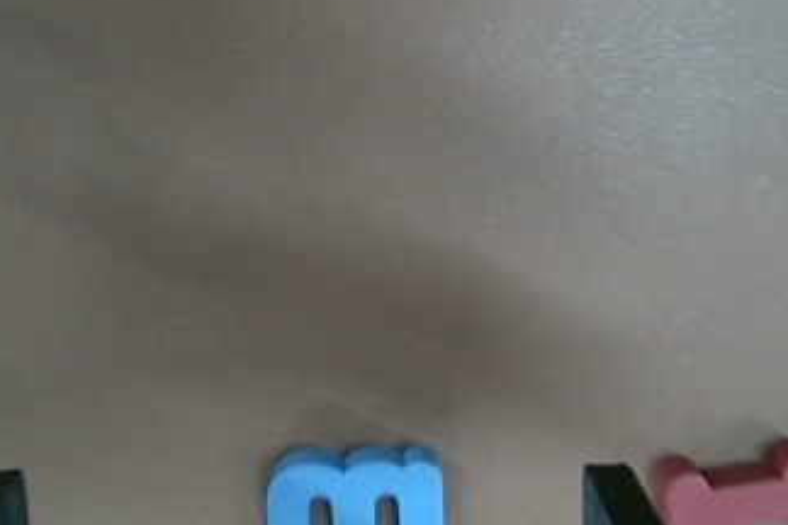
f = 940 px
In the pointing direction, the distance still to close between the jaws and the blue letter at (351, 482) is 1.0 in.
